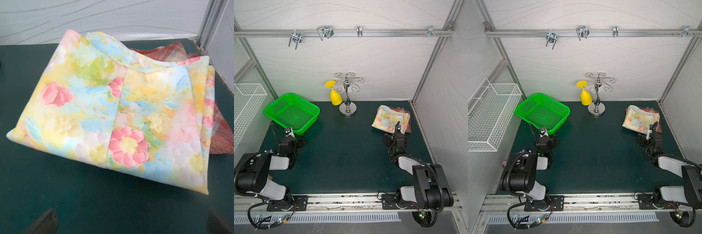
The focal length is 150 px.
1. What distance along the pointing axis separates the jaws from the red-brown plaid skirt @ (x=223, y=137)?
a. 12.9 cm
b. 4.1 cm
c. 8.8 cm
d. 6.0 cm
a. 12.9 cm
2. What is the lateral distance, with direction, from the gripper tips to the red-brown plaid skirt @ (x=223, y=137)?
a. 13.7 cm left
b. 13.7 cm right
b. 13.7 cm right
